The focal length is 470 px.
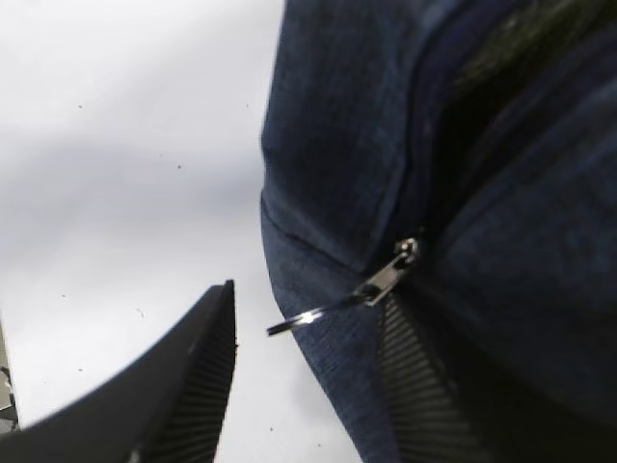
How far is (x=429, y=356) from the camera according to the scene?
84 mm

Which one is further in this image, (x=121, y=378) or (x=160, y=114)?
(x=160, y=114)

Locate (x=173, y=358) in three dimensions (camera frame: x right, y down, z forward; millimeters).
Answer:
(-24, 25, 82)

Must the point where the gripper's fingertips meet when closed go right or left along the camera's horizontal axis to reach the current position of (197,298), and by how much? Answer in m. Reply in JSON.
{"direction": "left", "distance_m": 0.055}

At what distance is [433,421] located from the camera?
8.1 centimetres

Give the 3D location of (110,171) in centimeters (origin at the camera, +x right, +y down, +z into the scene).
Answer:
(-11.4, -2.4, 27.0)

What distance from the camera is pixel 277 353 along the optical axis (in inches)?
8.64

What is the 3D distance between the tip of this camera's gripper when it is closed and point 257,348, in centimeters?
10.9

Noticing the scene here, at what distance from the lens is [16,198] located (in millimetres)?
262

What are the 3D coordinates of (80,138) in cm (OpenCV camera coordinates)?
(-13.6, -4.5, 28.2)

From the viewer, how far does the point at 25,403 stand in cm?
20.9

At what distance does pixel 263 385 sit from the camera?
0.212 m

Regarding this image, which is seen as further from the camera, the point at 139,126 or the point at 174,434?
the point at 139,126

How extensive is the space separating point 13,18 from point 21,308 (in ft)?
0.737

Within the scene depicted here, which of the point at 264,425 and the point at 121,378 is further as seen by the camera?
the point at 264,425

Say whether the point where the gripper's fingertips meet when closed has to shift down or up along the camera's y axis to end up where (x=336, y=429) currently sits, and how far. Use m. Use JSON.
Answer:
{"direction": "down", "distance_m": 0.066}

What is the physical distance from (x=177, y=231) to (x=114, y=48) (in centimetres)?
15.1

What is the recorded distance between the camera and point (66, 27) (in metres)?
0.332

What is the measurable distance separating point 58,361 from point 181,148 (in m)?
0.128

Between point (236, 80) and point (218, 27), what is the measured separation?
5.2 cm

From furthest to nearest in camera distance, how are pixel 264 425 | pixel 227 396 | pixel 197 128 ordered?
pixel 197 128
pixel 264 425
pixel 227 396

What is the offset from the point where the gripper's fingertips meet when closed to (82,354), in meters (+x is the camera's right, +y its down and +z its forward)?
(-0.104, 0.039, 0.099)

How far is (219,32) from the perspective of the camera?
0.327 metres

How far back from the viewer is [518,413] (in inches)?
2.61

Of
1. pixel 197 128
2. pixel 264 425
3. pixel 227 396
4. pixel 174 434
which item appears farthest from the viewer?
pixel 197 128

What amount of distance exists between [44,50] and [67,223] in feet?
0.461
